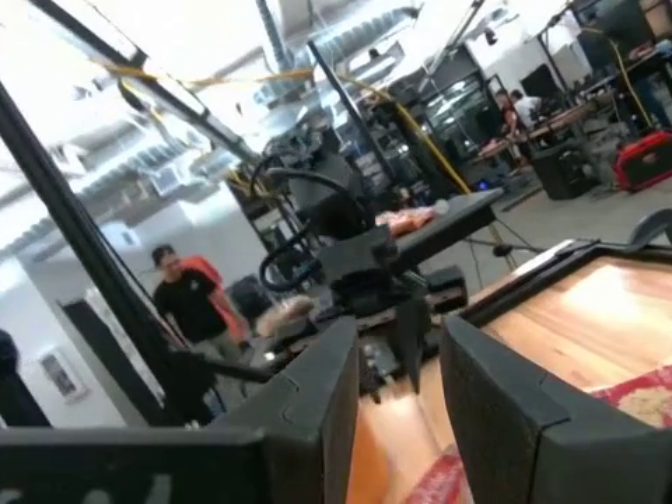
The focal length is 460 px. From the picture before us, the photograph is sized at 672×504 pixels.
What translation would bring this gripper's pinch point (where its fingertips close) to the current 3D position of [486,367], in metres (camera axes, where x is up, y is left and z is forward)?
(-0.001, -0.009, -0.033)

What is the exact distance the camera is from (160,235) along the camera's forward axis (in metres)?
4.75

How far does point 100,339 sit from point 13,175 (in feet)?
5.77

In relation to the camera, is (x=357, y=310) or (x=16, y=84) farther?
(x=16, y=84)

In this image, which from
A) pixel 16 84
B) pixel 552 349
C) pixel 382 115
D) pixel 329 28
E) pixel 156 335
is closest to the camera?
pixel 552 349

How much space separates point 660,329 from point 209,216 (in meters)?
4.77

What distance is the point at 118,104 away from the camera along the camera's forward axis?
12.488ft

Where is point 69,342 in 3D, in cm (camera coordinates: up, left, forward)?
(-78.3, 230.6, 401.7)

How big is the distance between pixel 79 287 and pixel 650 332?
4.54 meters

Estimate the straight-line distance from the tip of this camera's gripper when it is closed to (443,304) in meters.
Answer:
0.34

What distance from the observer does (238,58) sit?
4249 millimetres

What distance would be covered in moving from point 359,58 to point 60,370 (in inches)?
164.94

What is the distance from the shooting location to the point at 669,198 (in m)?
2.96

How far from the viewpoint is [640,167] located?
341.1 cm

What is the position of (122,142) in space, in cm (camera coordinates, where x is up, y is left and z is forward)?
(98.1, 189.6, 412.0)

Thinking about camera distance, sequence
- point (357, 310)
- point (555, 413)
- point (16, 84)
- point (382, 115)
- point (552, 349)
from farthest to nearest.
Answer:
point (16, 84) > point (382, 115) > point (552, 349) > point (357, 310) > point (555, 413)

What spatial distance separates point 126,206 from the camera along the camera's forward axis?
15.407ft

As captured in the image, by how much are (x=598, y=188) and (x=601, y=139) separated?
0.46m

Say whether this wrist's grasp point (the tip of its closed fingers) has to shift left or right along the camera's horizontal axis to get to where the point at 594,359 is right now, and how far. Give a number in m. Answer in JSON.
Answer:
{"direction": "right", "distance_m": 0.272}

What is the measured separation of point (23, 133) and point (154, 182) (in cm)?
431.3

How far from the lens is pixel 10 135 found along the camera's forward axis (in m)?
0.72

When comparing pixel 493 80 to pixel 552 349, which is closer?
pixel 552 349

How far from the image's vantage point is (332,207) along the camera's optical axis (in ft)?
1.40

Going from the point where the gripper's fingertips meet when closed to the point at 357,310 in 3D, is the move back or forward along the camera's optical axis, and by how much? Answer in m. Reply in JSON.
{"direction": "forward", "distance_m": 0.318}

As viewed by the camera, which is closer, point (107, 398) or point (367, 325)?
point (367, 325)

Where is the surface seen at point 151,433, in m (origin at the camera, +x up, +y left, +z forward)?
(-0.014, 0.014, 0.035)

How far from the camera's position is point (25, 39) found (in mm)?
2931
